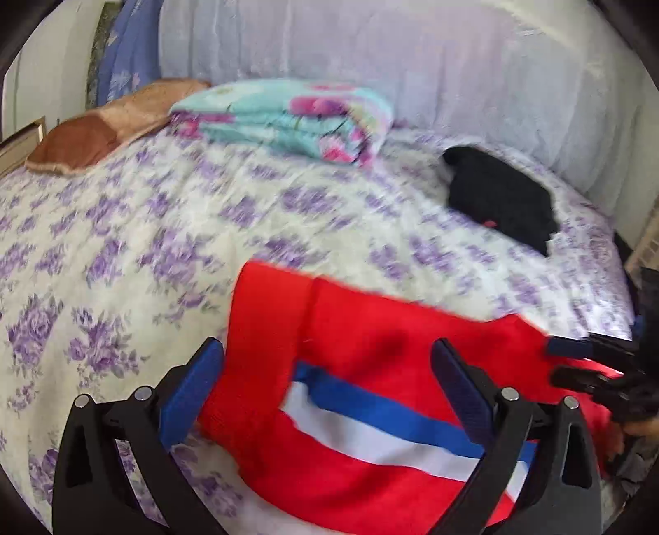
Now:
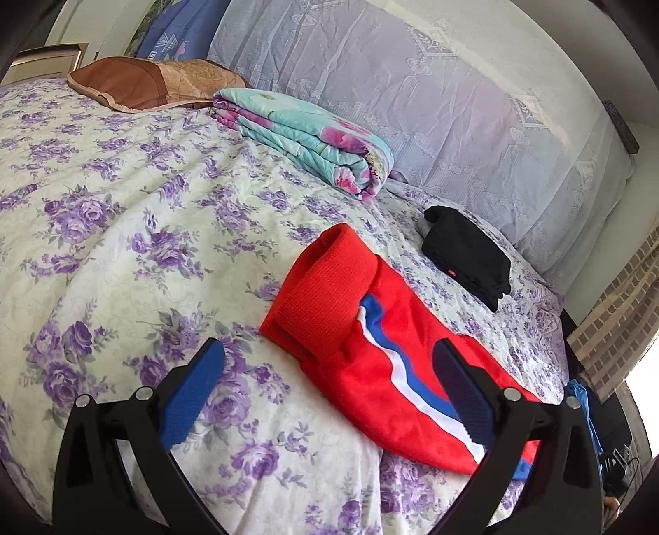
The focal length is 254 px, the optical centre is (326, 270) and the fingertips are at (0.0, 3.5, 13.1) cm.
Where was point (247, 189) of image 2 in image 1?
[203, 213]
